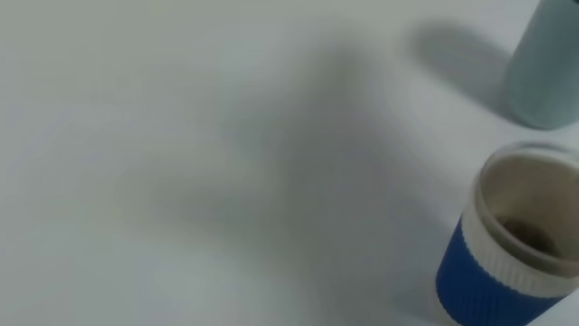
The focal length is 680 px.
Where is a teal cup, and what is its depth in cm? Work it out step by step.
Position in the image: (542, 74)
Edge pixels: (542, 0), (542, 128)
Span in pixels = 128 - 0 = 128 px
Physical span ≈ 9.9 cm
Distance from the camera = focal length · physical span / span in pixels = 680 · 9.9 / 128 = 52.6 cm
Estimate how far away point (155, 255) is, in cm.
46.8
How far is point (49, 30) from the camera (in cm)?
60.4
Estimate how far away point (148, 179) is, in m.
0.507
